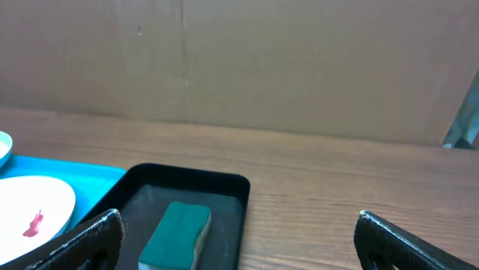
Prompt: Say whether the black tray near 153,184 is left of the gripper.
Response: yes

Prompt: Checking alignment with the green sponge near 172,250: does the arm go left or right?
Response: left

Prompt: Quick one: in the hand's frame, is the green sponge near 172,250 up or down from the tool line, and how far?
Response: down: 0.149 m

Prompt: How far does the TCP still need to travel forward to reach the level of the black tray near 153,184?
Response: roughly 0.253 m

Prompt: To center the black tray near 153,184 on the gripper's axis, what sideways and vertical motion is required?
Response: left: 0.138 m, down: 0.168 m

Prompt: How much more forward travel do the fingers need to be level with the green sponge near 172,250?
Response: roughly 0.110 m

